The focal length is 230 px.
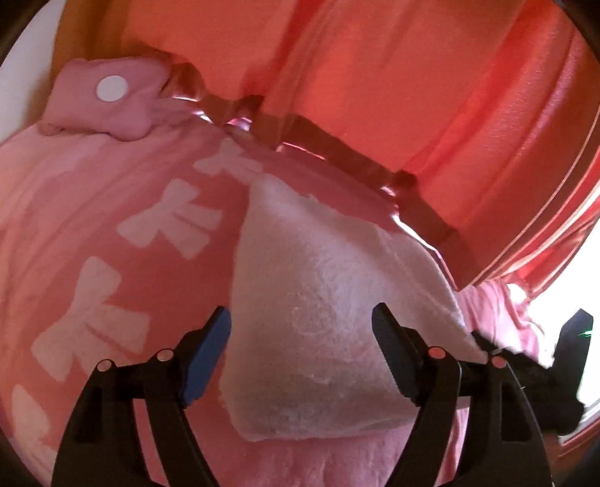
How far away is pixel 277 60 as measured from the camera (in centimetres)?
25.4

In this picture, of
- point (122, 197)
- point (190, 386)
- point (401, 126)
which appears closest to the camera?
point (190, 386)

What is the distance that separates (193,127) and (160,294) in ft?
0.939

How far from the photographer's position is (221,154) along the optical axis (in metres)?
0.324

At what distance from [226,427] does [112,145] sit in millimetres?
356

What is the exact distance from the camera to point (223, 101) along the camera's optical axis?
12.15 inches

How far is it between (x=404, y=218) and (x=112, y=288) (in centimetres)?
48.9

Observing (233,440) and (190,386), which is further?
(233,440)

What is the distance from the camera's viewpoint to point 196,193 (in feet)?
0.853

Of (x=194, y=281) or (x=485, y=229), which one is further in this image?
(x=485, y=229)

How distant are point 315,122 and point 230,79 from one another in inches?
6.02

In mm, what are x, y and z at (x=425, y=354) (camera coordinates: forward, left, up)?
(71, -46, -40)

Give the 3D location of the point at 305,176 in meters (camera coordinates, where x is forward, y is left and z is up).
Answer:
(0.384, -0.009, 0.111)

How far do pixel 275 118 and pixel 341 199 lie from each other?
0.174 m

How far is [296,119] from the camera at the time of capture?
13.83 inches

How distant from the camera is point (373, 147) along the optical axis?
381 mm

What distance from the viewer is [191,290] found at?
0.187 metres

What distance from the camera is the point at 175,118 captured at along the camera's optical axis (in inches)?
11.88

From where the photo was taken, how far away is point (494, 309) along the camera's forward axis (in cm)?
46.4

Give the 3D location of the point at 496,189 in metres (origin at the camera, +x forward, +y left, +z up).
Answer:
(0.352, -0.401, 0.113)

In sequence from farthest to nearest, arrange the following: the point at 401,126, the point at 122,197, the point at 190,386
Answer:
the point at 401,126
the point at 122,197
the point at 190,386

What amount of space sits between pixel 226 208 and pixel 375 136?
0.275 metres
